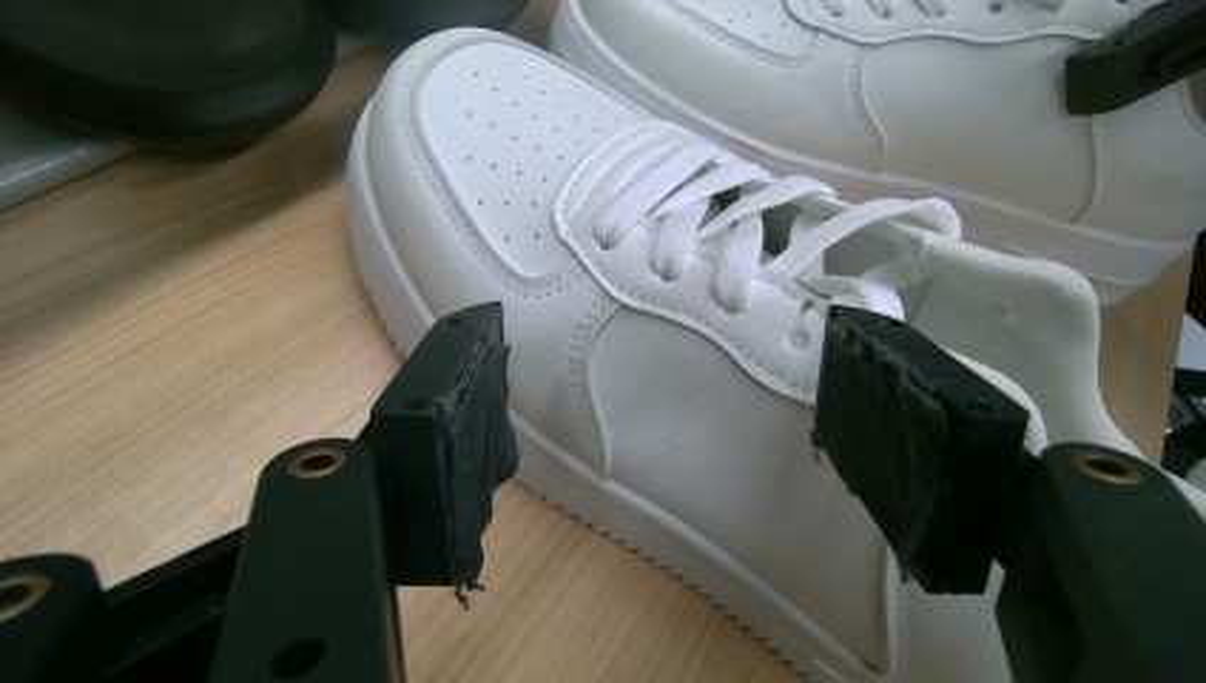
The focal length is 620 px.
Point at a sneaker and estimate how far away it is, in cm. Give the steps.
Pixel: (541, 203)
Edge pixels: (611, 537), (803, 178)
Size in the image = sqrt((803 - 611)^2 + (537 - 178)^2) = 407 px
Real size: about 10.9 cm
Distance from the camera = focal length * real size / size in the image = 620 * 10.9 / 407 = 16.6 cm
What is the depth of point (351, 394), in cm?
17.8
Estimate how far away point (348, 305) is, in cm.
19.0
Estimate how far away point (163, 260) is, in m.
0.178
